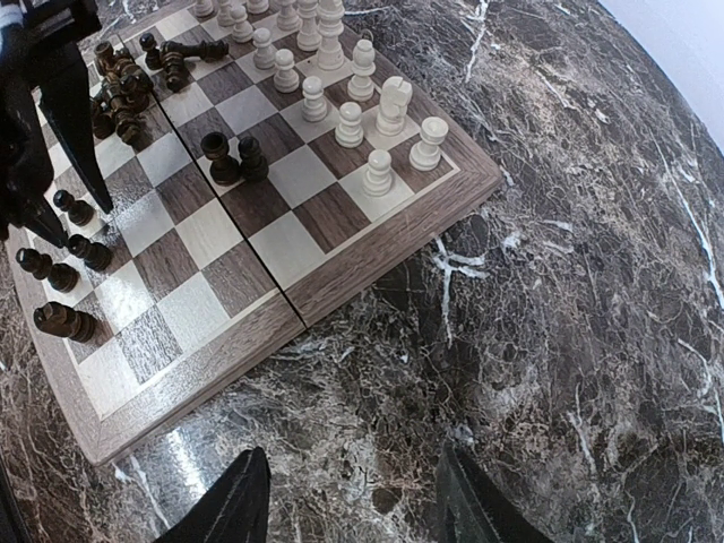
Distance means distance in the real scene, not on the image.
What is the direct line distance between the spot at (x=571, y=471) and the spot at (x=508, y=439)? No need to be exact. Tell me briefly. Close to 53 millimetres.
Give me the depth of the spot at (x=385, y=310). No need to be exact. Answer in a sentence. The depth is 213 millimetres.
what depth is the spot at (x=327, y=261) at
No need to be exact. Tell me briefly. About 192 millimetres from the camera.
